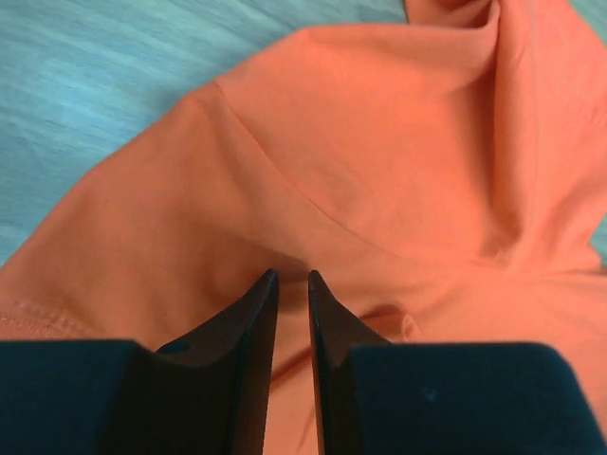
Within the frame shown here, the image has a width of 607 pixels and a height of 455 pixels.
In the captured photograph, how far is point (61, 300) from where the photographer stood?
127 mm

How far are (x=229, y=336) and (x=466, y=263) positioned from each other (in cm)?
12.5

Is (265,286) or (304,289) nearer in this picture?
(265,286)

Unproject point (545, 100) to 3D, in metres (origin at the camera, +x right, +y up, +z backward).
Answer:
(0.108, 0.059, -0.165)

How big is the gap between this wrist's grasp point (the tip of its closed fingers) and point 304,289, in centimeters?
0.8

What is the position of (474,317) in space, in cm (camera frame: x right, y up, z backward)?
(8.2, -4.1, -18.0)

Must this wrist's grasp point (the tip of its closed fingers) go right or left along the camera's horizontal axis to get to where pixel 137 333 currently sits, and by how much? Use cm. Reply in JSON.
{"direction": "left", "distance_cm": 5.7}

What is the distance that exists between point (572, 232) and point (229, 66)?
17.1 cm

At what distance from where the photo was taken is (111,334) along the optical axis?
5.33 inches

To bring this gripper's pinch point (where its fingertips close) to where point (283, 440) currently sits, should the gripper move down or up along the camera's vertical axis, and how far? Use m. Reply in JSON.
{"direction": "down", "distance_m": 0.077}

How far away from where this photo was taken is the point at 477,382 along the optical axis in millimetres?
31

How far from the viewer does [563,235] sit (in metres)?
0.174

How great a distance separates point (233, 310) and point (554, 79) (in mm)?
171

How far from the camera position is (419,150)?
0.502 feet

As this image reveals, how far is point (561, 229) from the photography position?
6.86 inches

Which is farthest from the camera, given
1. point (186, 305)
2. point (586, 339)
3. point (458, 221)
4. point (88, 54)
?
point (586, 339)

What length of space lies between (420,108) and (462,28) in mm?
31

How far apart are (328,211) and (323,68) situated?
53mm

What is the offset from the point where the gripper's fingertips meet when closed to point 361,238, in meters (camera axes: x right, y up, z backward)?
(0.029, 0.016, -0.001)

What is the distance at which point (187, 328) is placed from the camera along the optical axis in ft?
0.471

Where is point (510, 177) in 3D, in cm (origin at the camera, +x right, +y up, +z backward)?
(8.5, 2.2, -15.2)

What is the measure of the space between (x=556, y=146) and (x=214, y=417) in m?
0.189

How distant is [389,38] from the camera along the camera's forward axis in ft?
0.428

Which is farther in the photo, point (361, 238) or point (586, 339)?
point (586, 339)

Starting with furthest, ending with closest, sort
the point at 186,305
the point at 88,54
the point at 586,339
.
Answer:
the point at 586,339
the point at 186,305
the point at 88,54

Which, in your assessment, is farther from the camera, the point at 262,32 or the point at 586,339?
the point at 586,339

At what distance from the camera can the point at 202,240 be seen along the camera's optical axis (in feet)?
0.453
